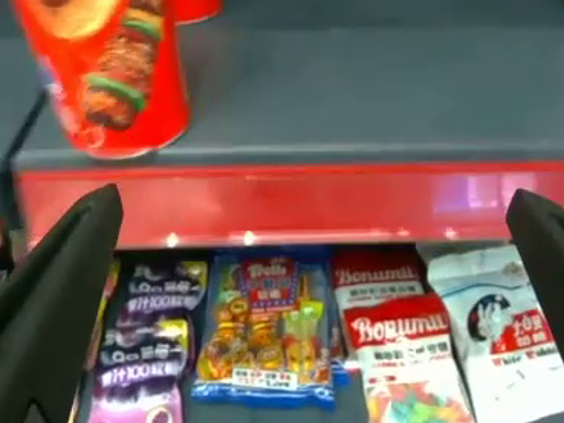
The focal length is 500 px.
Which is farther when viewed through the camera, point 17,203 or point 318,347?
point 318,347

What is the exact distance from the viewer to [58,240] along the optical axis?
10.3 centimetres

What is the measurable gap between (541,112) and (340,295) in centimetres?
41.9

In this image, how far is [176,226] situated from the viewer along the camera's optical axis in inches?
9.93

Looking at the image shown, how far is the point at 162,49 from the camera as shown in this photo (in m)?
0.23

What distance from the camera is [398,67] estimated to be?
1.030ft

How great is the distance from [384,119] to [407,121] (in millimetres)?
12

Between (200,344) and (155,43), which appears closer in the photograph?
(155,43)

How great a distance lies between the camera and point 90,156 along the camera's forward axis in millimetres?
249

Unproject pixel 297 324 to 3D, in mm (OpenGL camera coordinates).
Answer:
(18, -139, -612)

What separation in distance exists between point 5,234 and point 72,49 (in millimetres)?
110

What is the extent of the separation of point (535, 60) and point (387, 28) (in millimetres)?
99

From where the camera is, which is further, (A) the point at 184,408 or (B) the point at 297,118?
(A) the point at 184,408

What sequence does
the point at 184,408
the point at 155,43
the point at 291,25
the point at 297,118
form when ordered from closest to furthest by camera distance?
the point at 155,43
the point at 297,118
the point at 291,25
the point at 184,408

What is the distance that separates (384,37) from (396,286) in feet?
1.31

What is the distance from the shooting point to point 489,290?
0.63 meters

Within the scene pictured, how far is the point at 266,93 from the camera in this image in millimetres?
292

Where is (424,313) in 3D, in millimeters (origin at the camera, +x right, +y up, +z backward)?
(172, -125, -607)

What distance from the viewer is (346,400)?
57.1 centimetres

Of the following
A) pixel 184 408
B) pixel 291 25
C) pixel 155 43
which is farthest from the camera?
pixel 184 408

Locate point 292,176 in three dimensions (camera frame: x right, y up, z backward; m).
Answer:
(0.005, 0.017, -0.246)

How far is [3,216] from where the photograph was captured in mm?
256

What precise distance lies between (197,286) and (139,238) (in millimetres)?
416
